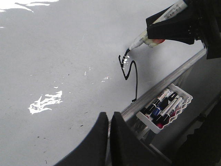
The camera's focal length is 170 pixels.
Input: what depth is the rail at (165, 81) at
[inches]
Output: 15.0 in.
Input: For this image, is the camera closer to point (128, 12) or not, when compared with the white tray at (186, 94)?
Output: Yes
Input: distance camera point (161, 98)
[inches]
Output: Roughly 21.9 in.
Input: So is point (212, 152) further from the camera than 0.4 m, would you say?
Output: Yes
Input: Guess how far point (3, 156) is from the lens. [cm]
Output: 17.7 cm from the camera.
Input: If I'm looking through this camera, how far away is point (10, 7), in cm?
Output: Roughly 19.8 cm from the viewpoint.
